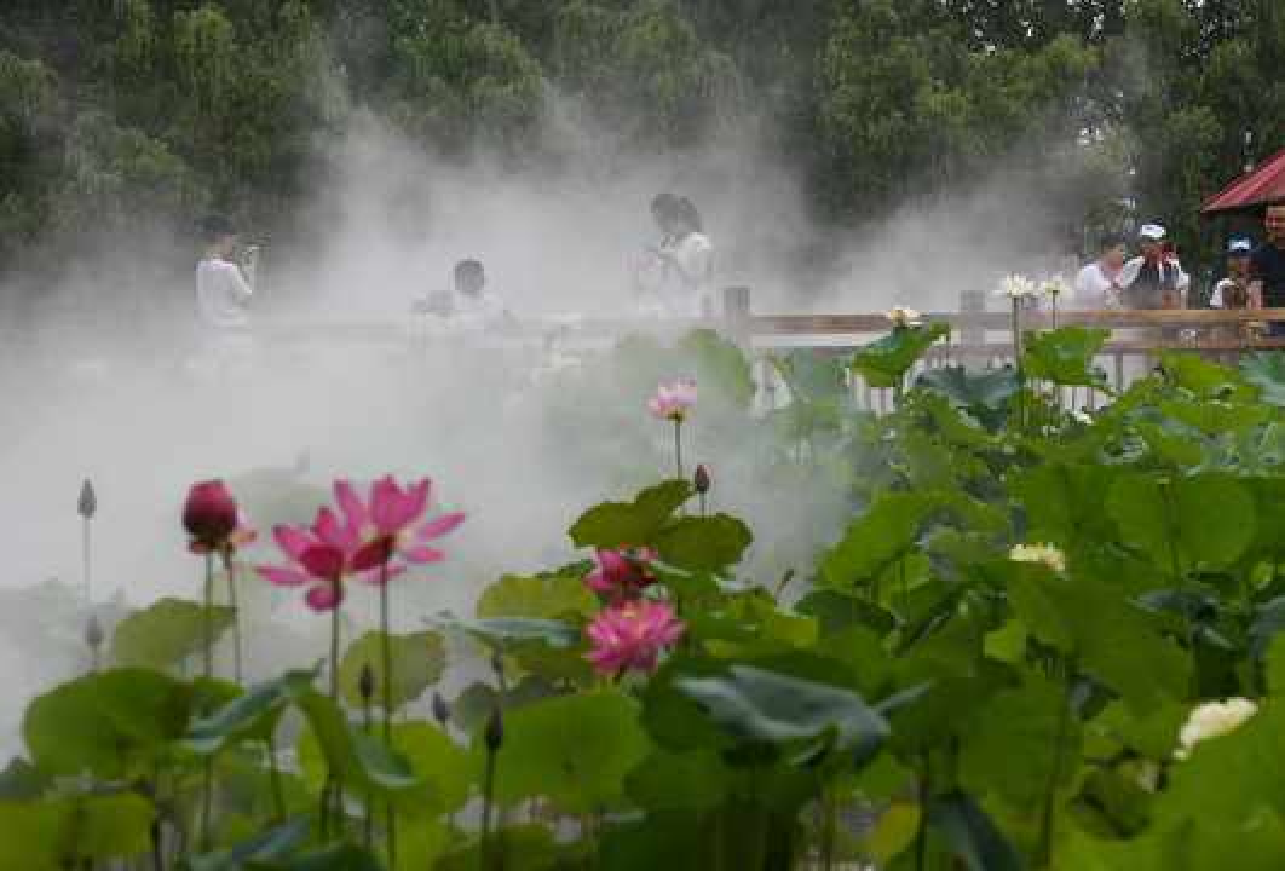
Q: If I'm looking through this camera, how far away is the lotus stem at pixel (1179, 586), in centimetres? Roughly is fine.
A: About 386 centimetres.
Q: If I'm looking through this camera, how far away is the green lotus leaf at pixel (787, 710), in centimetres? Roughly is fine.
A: About 347 centimetres.
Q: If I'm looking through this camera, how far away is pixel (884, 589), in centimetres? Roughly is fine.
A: About 431 centimetres.
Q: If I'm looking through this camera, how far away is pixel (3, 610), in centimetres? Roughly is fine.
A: About 416 centimetres.
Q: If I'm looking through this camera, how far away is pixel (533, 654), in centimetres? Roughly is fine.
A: About 395 centimetres.
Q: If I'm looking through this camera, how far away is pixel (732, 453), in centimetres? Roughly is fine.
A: About 514 centimetres.
